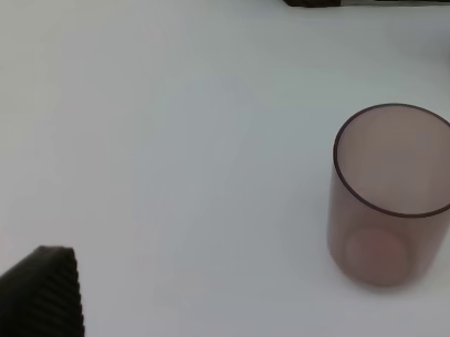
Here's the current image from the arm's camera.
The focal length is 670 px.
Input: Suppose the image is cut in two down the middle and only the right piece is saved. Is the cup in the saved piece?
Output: Yes
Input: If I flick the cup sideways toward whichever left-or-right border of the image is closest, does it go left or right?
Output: Right
